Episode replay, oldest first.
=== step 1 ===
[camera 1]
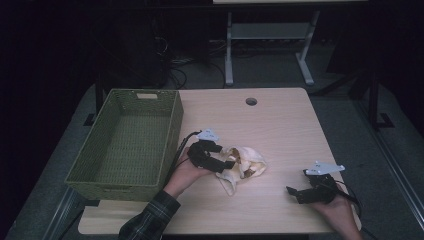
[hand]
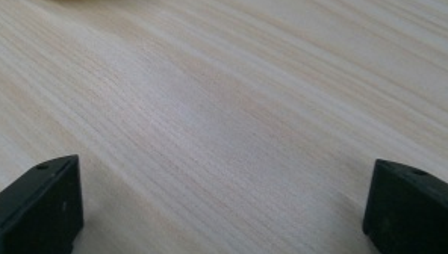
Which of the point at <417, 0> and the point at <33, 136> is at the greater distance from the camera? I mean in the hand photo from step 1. point at <417, 0>
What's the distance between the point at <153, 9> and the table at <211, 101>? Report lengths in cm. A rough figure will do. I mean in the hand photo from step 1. 6
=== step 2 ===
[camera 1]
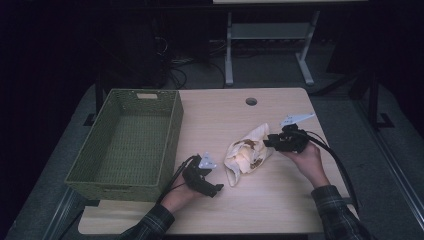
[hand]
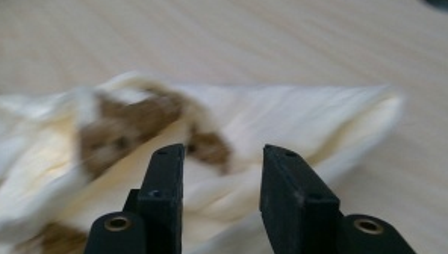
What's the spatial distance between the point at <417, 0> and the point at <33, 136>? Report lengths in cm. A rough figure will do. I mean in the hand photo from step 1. 17
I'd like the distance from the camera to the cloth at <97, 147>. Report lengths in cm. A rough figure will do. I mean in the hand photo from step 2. 16
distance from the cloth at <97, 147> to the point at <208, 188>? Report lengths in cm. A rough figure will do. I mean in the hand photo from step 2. 6
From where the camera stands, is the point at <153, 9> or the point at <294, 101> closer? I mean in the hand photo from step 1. point at <294, 101>
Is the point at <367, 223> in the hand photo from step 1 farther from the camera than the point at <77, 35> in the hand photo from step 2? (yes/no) No
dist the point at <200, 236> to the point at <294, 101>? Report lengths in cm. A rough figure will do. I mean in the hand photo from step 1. 6
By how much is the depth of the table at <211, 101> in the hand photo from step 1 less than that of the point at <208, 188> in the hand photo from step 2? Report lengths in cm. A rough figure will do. 4
